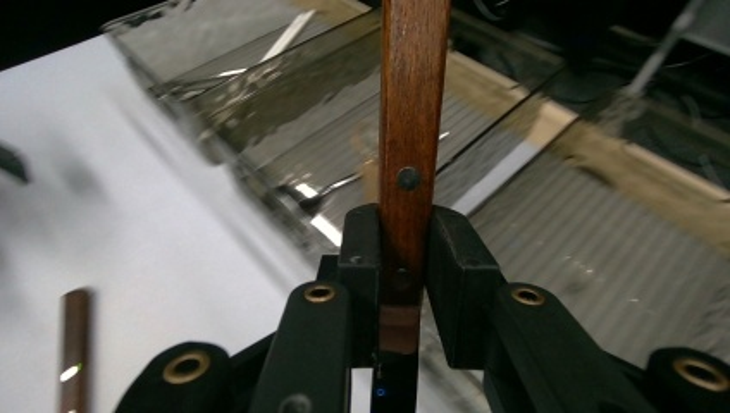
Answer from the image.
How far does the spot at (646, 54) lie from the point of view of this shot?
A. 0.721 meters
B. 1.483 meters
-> B
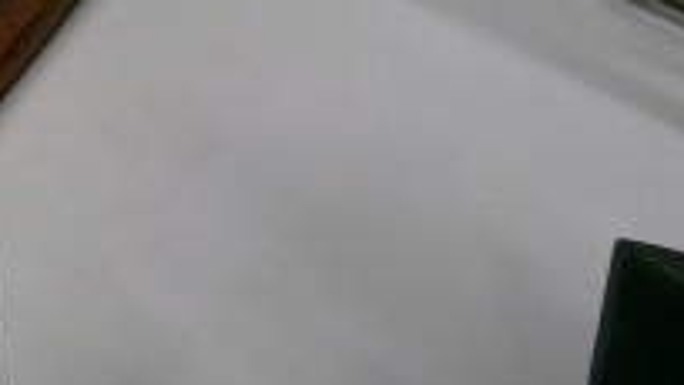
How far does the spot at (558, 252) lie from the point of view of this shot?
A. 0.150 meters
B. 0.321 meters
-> A
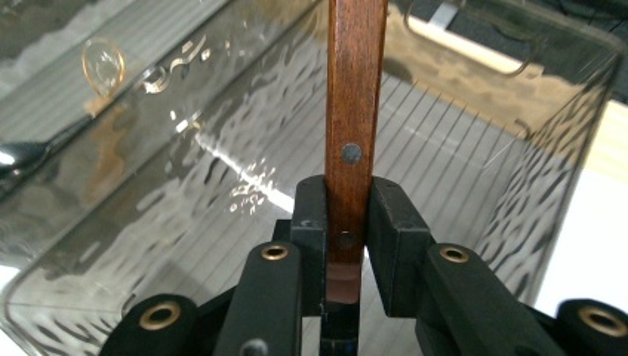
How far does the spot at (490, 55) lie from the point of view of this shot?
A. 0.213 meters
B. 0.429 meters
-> A
